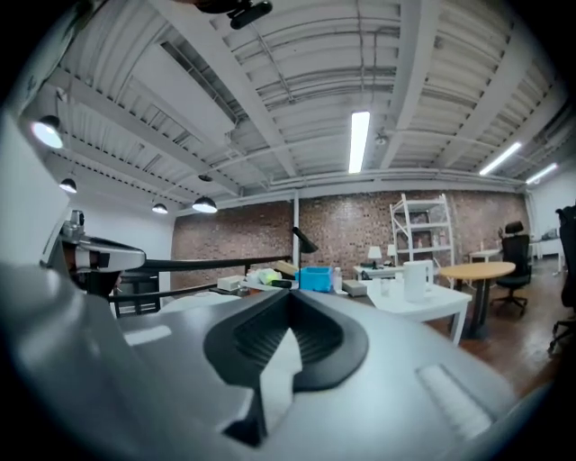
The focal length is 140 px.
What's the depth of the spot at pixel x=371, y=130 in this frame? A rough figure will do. about 1.8m
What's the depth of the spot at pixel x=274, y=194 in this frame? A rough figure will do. about 3.5m
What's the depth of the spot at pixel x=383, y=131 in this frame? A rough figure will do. about 1.4m
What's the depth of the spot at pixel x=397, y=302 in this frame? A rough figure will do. about 0.6m
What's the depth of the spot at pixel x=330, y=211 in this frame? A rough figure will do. about 3.0m
